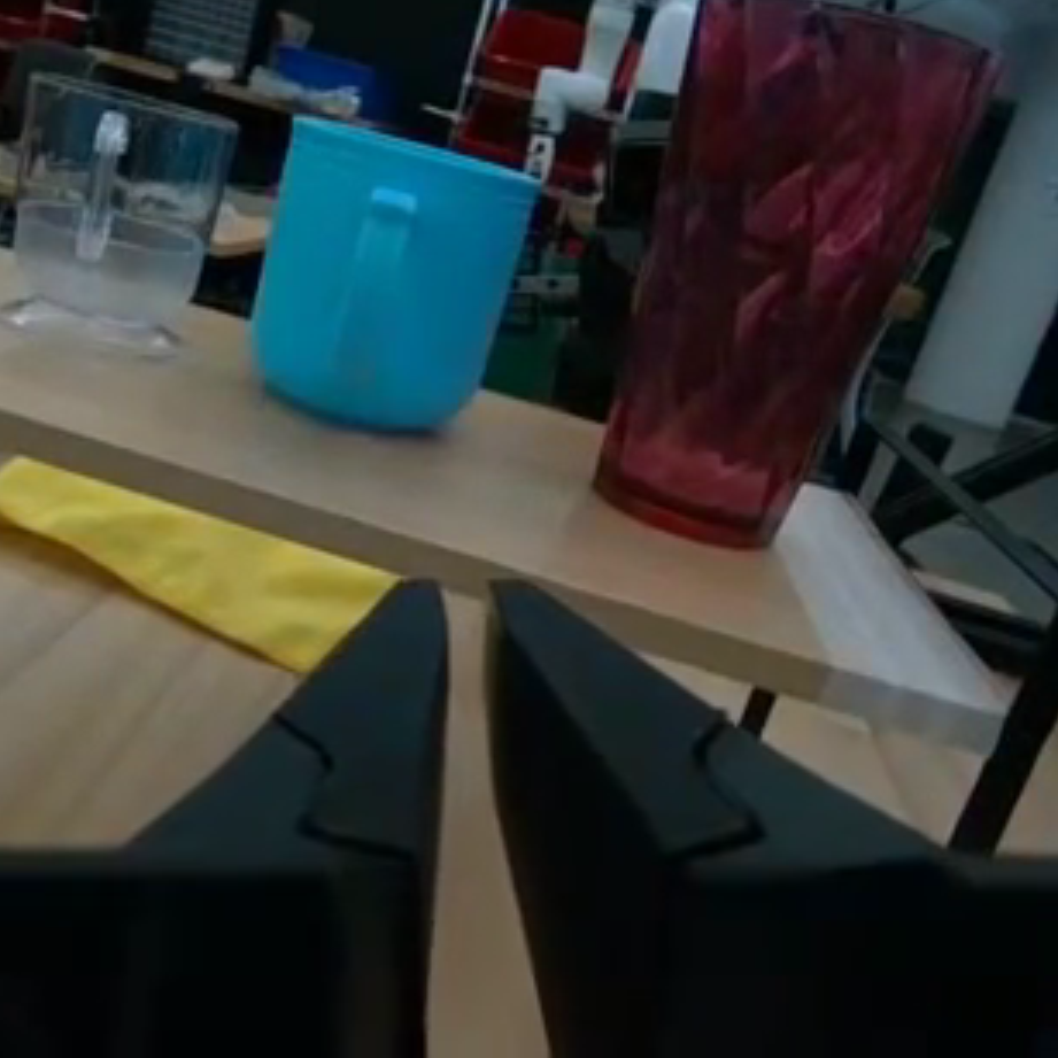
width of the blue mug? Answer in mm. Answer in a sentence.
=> I'd put it at 81 mm.
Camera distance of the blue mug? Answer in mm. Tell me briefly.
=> Roughly 337 mm from the viewpoint.
